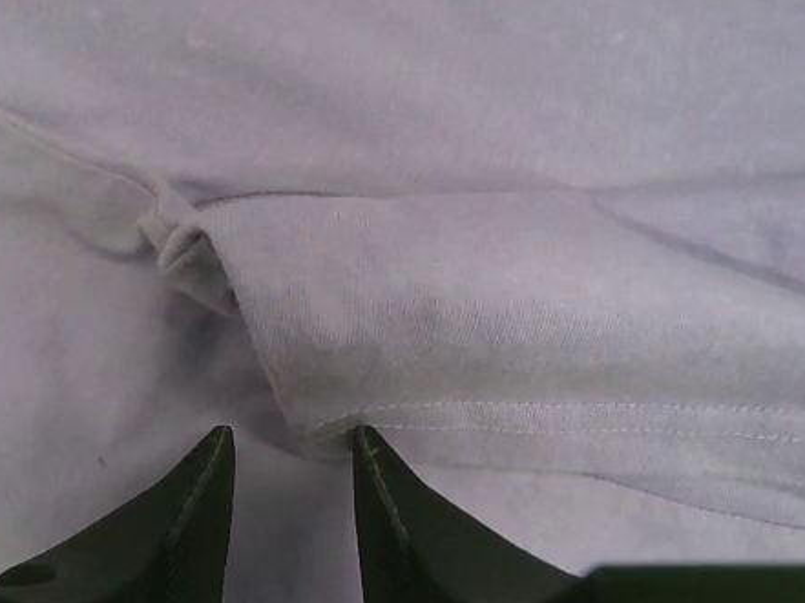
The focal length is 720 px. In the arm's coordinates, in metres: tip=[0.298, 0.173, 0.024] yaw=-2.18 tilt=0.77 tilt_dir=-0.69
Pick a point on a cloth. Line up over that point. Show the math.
Cloth: at (645, 86)
Spot straight below the gripper: (290, 440)
Offset right in the image: about 0.078 m
Offset up in the image: about 0.075 m
Image right, in the arm's axes = (cos(yaw), sin(yaw)) = (cos(-2.18), sin(-2.18)) = (-0.572, -0.820)
Image up, in the arm's axes = (-sin(yaw), cos(yaw)) = (0.820, -0.572)
Move = offset right * image right + offset up * image up = 0.078 * (-0.572, -0.820) + 0.075 * (0.820, -0.572) = (0.017, -0.107) m
Target = tip + move = (0.298, 0.173) + (0.017, -0.107) = (0.315, 0.066) m
Distance to move = sqrt(0.017^2 + (-0.107)^2) = 0.108 m
Already lined up (within 0.02 m)? 0.108 >= 0.02, so no
